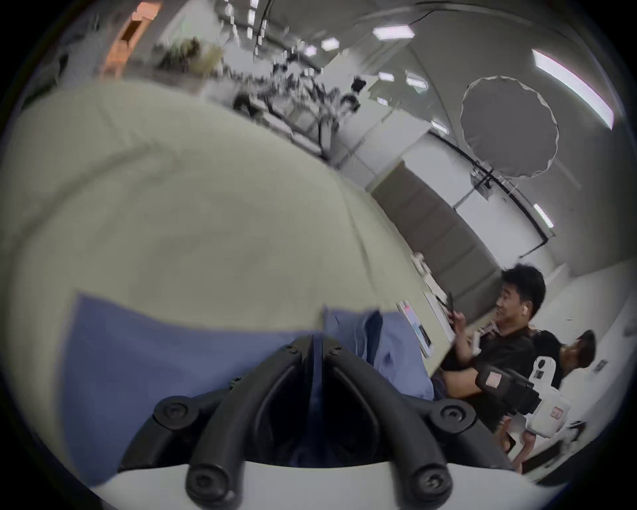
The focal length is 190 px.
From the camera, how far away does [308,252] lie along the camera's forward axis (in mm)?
277

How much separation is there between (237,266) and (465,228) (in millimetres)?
1059

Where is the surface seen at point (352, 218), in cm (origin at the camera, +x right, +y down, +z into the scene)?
(9.7, -10.8, 53.7)

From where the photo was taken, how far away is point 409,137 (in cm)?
233.9

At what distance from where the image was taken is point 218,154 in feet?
0.945

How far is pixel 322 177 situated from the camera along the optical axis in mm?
645

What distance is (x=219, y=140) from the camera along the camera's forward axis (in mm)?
331

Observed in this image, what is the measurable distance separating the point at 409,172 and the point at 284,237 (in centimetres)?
121.6

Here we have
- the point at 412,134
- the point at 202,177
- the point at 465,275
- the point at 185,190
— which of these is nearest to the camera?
the point at 185,190

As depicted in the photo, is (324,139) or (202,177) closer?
(202,177)

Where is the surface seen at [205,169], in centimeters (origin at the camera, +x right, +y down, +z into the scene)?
(-17.5, -13.3, 23.7)

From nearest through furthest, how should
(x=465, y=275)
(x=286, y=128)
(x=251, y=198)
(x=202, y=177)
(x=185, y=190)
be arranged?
1. (x=185, y=190)
2. (x=202, y=177)
3. (x=251, y=198)
4. (x=465, y=275)
5. (x=286, y=128)

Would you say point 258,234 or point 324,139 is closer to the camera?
point 258,234

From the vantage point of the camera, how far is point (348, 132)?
348.0 centimetres

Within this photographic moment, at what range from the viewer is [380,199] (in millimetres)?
1260

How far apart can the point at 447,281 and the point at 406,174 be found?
29.89 inches

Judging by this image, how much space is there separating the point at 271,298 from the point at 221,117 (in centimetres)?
62.2

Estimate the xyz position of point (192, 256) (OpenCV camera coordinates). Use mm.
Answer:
(-115, 0, 147)

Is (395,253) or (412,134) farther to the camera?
(412,134)

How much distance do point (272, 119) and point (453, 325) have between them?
1770 millimetres

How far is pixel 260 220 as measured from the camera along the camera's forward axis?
0.249 m

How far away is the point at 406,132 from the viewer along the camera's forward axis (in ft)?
7.864

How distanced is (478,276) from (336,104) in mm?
2375
